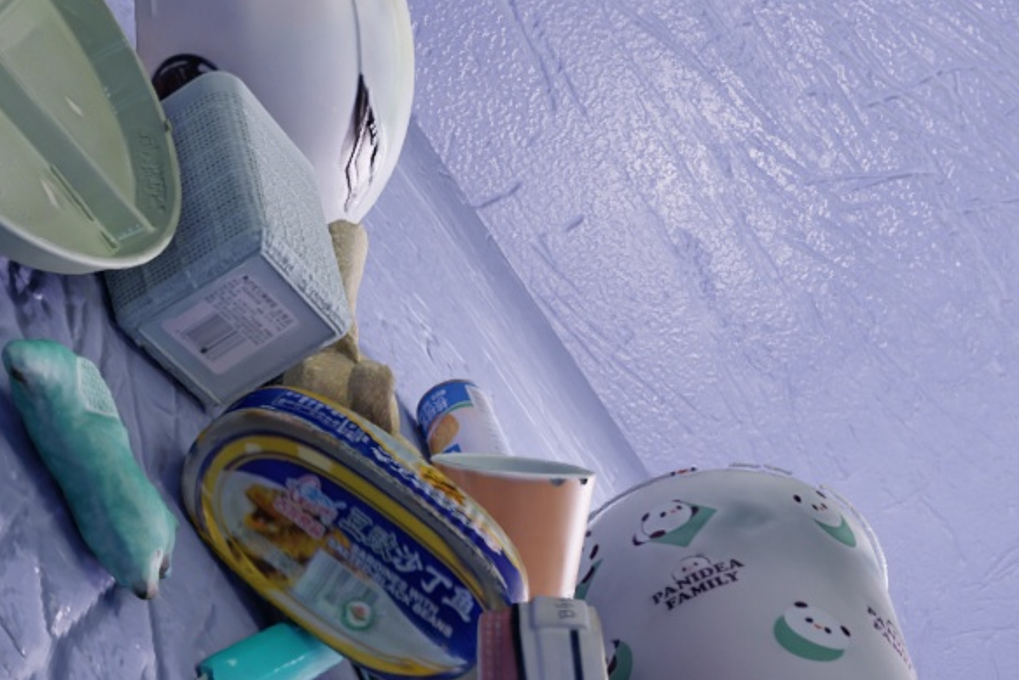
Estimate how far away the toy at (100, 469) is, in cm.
53.0
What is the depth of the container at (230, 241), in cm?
71.6
